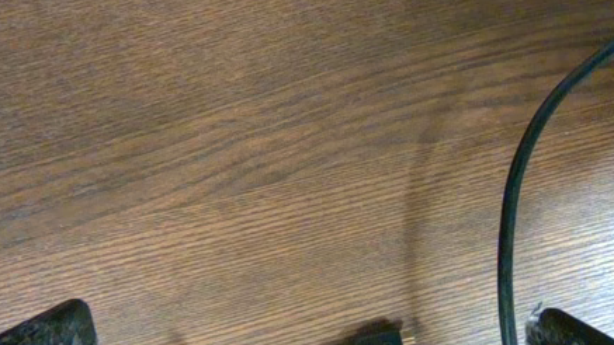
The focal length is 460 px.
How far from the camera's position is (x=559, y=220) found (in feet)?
0.676

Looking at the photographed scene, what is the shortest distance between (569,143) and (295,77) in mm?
130

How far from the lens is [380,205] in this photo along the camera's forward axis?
0.662 ft

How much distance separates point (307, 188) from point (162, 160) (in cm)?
6.3

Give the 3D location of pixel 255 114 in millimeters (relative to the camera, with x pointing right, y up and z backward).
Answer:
(-22, 25, -199)

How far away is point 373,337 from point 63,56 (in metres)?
0.179

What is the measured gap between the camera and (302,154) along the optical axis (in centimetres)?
20.0

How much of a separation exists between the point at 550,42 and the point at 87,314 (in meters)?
0.214

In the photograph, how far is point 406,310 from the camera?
0.662 feet

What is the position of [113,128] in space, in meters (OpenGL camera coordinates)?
(-0.082, 0.019, -0.196)

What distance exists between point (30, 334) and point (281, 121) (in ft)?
0.452

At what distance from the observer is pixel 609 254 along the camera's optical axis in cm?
20.7

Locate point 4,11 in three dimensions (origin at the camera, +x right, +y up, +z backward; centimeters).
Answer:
(-12.7, 6.8, -19.5)

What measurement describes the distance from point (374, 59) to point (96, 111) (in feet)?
0.401

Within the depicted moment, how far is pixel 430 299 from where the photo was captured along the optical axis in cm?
20.2

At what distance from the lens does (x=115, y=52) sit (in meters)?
0.197

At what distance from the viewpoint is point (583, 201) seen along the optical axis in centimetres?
20.7

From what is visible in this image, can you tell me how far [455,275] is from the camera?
0.666ft
